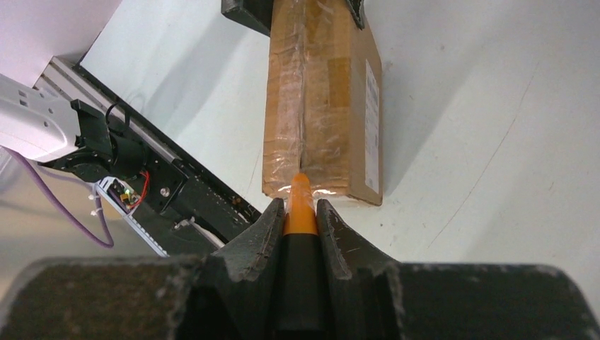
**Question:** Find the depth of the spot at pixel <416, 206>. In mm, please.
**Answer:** Estimated at 378 mm.

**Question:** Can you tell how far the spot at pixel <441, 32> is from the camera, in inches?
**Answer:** The depth is 15.8 in.

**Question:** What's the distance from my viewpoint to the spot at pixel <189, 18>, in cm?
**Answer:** Around 52.0 cm.

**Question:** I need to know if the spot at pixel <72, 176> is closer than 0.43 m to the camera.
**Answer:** No.

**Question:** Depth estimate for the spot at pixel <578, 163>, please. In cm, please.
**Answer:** I'd estimate 33.9 cm.

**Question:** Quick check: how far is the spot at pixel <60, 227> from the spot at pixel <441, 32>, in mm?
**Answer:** roughly 682 mm

